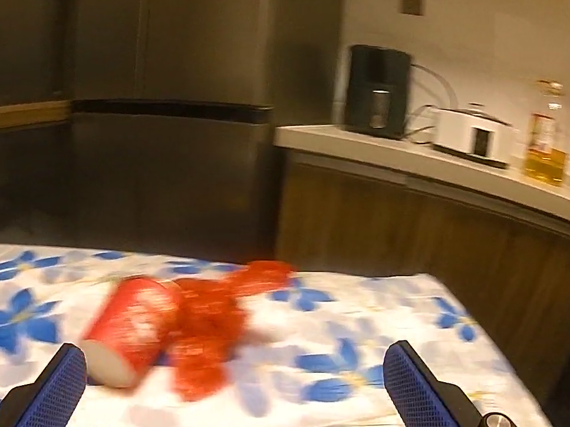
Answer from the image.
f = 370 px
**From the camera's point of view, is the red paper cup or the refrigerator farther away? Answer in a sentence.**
Between the red paper cup and the refrigerator, the one that lies farther from the camera is the refrigerator.

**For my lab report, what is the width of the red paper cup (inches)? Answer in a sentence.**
For the red paper cup, the width is 2.2 inches.

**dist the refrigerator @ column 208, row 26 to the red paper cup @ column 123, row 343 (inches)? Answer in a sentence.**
Going straight from the refrigerator @ column 208, row 26 to the red paper cup @ column 123, row 343 covers 30.7 inches.

